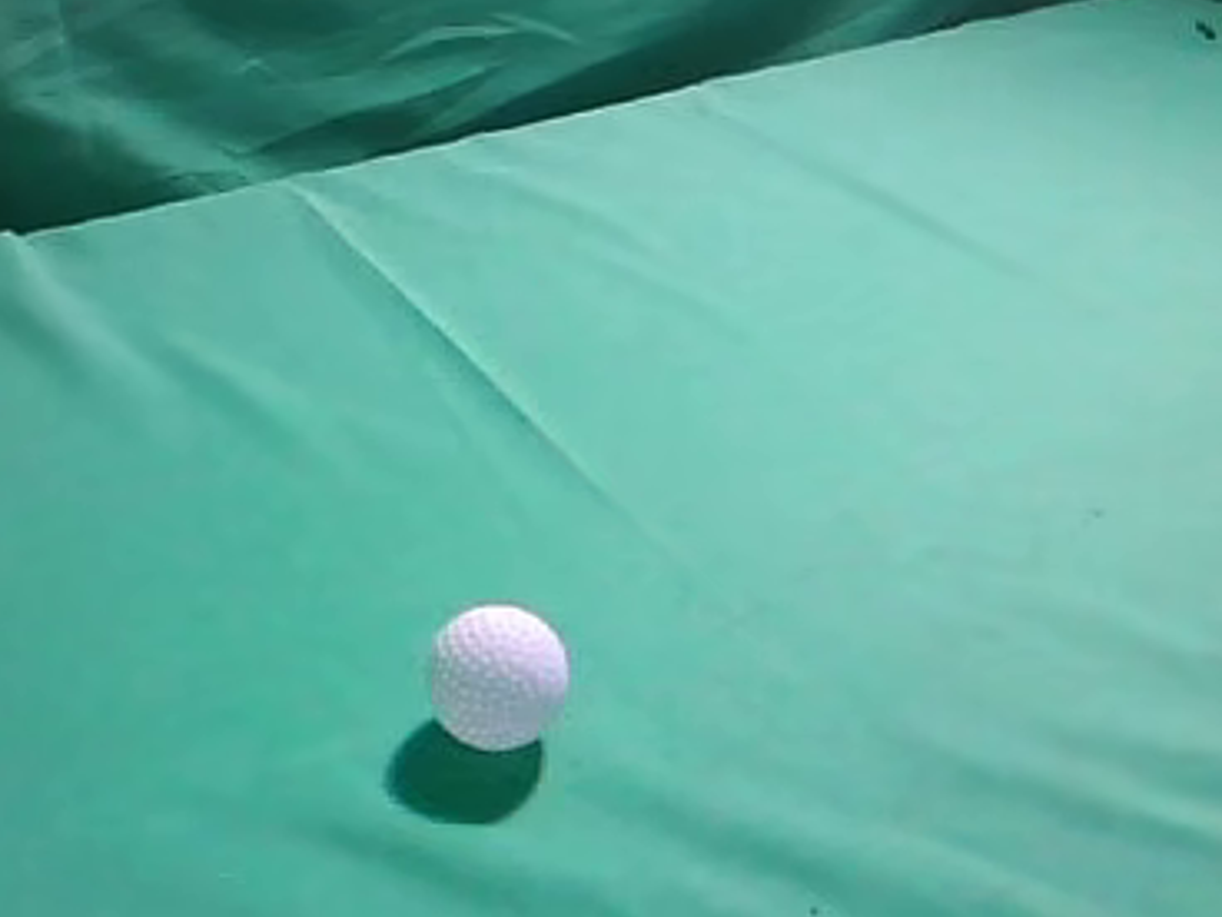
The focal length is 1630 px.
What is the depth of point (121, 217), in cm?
73.2
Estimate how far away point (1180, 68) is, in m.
0.841
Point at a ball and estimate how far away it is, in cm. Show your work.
Pixel: (499, 666)
Edges: (499, 606), (499, 749)
Size in the image = 749 - 606 = 143 px
Actual size ≈ 3.9 cm
Depth = focal length · actual size / size in the image = 1630 · 3.9 / 143 = 44.5 cm
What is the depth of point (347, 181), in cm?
75.8
